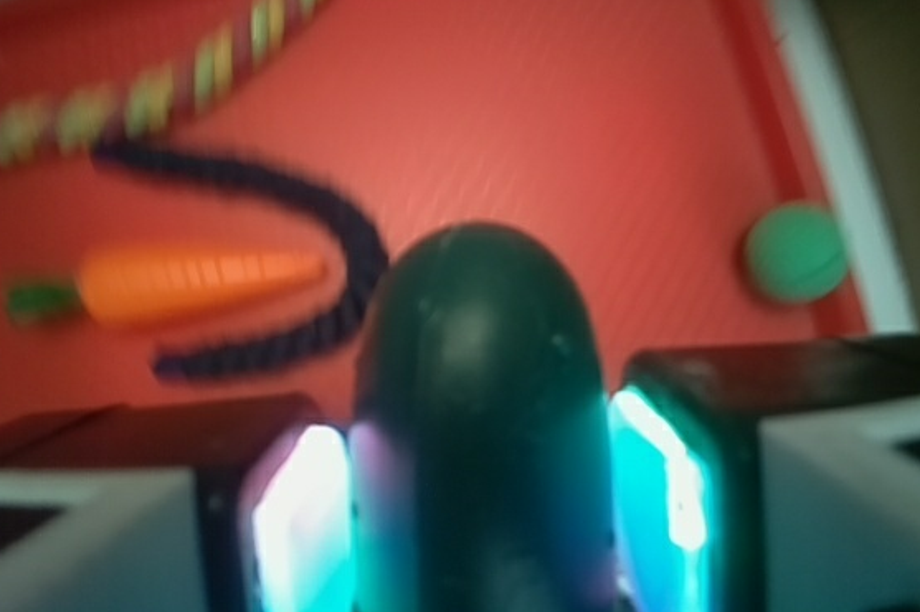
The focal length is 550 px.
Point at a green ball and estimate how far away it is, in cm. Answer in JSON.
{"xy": [795, 249], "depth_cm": 21.7}
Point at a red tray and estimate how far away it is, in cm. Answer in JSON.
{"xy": [542, 58], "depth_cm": 24.8}
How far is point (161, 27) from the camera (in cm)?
23.5
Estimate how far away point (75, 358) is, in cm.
21.6
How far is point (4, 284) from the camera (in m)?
0.216
